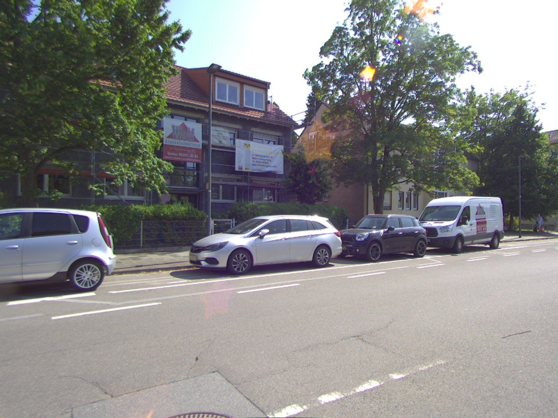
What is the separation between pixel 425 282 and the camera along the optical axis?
7436 mm

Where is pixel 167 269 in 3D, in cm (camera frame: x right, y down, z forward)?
(-287, 149, 883)

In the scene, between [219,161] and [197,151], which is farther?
[219,161]

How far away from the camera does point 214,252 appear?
8343 millimetres

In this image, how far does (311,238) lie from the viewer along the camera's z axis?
9827mm

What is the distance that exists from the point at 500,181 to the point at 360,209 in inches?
646

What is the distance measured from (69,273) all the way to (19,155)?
679 cm

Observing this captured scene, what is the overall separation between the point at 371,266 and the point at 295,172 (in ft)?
32.0

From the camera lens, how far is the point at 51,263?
629cm

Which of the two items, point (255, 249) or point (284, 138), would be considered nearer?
point (255, 249)

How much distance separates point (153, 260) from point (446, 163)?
20403 mm

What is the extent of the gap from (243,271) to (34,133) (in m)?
6.81

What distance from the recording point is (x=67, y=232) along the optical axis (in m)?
6.50

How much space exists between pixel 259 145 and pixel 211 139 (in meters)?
3.22

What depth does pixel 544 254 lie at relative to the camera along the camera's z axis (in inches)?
513

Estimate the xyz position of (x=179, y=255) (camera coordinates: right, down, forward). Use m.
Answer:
(-3.15, 1.42, 10.85)

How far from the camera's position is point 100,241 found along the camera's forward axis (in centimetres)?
681

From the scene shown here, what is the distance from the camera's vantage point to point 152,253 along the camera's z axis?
1089 cm

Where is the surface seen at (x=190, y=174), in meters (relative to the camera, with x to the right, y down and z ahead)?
(-5.16, -1.93, 20.08)

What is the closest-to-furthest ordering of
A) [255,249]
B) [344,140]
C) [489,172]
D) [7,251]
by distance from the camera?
1. [7,251]
2. [255,249]
3. [344,140]
4. [489,172]

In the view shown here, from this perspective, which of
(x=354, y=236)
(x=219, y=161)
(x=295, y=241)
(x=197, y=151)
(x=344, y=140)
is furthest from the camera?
(x=344, y=140)

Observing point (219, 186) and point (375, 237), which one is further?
point (219, 186)

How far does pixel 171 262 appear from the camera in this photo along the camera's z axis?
9.71m
